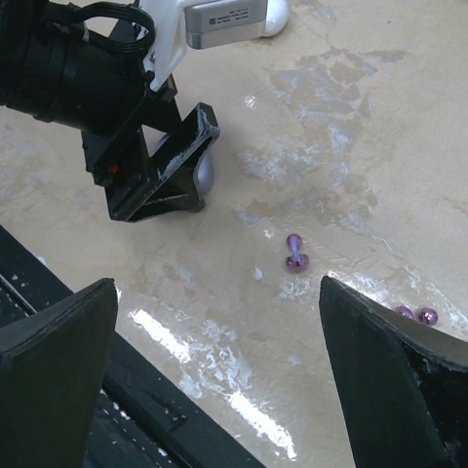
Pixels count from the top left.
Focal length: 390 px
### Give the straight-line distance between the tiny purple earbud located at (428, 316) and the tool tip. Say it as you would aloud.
Eighteen centimetres.

